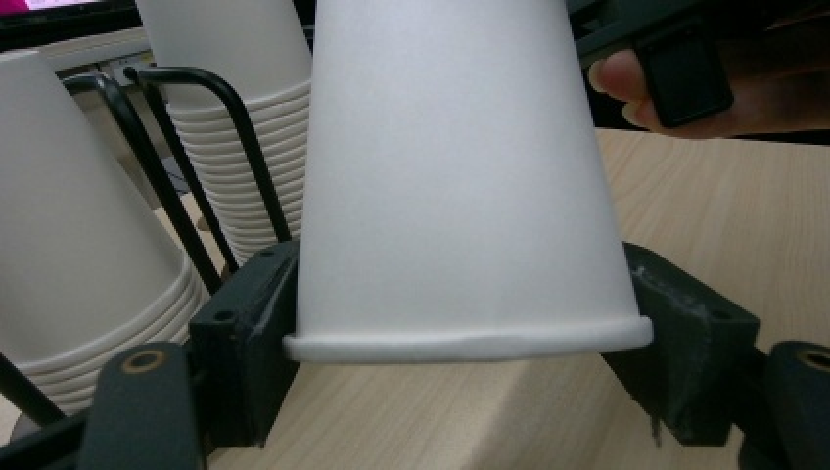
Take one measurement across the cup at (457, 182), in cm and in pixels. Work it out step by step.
Actual span ≈ 5.5 cm
Opposite edges: (306, 182), (605, 182)
Apparent span = 605 - 306 = 299 px
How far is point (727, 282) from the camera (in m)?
0.204
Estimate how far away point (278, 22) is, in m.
0.180
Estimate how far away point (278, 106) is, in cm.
18.4
